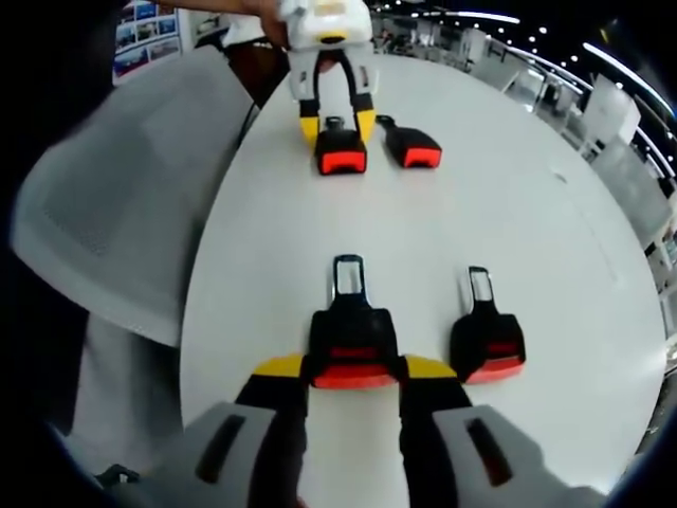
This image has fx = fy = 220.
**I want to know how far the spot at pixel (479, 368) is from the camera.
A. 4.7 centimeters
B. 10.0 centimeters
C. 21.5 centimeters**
B

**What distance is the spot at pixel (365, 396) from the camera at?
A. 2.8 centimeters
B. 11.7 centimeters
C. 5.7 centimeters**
B

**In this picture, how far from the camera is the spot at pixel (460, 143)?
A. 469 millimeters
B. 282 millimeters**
B

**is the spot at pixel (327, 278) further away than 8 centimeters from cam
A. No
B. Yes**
B

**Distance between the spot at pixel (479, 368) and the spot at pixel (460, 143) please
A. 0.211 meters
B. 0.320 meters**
B

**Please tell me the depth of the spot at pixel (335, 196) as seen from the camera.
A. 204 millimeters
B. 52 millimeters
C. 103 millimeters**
A

